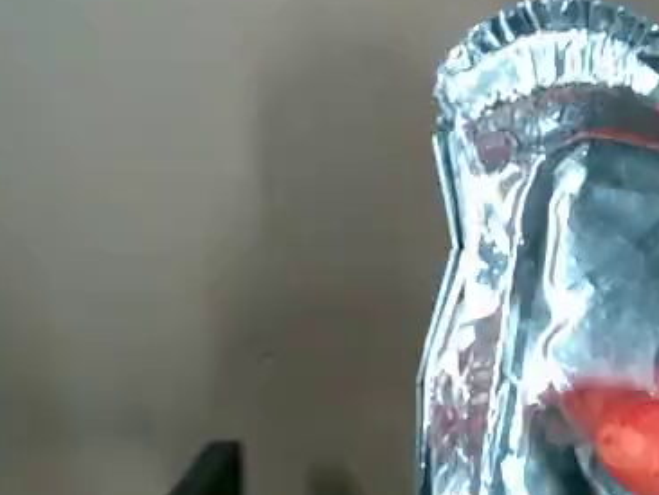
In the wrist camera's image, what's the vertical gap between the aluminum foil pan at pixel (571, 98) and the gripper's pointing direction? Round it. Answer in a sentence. The gripper's vertical error to the aluminum foil pan, expressed in its own frame, is 8 centimeters up.
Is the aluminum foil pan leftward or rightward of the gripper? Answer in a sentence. Relative to the gripper, the aluminum foil pan is on the right.
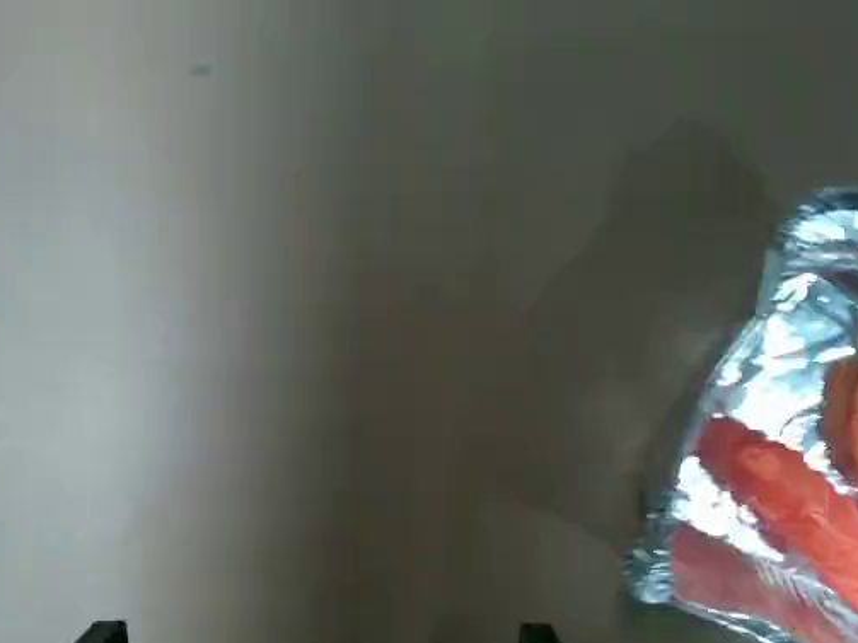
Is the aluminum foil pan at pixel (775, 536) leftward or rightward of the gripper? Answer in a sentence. Relative to the gripper, the aluminum foil pan is on the right.
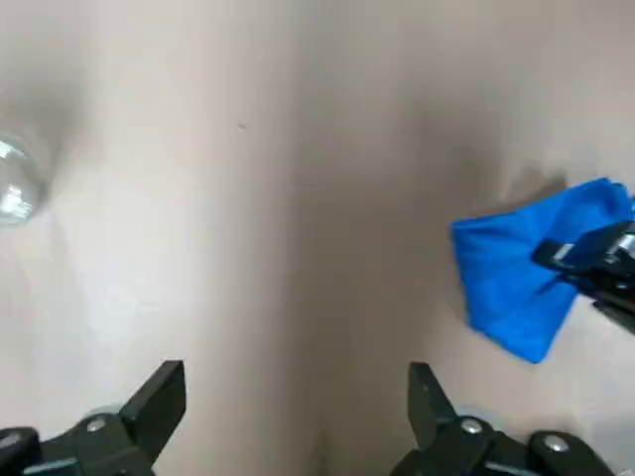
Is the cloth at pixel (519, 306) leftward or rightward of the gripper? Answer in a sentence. Relative to the gripper, the cloth is on the right.
